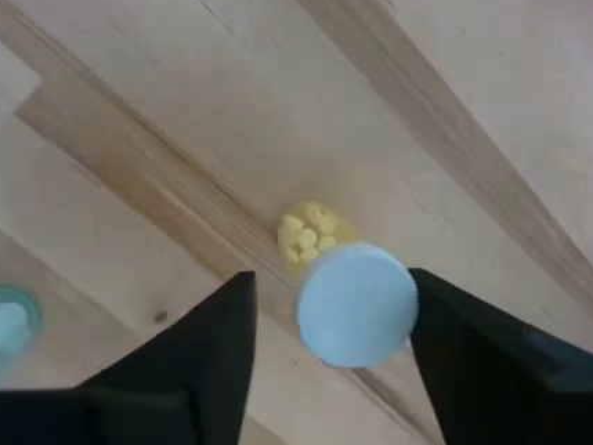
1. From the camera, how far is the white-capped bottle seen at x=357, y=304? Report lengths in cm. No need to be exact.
About 10 centimetres.
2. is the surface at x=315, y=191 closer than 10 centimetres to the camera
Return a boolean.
False
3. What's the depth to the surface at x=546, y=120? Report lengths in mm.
About 156 millimetres.
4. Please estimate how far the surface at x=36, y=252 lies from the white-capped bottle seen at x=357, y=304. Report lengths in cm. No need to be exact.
About 11 centimetres.
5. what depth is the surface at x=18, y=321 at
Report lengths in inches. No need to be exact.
About 5 inches.
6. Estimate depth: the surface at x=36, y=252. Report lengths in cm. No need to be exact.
About 14 centimetres.
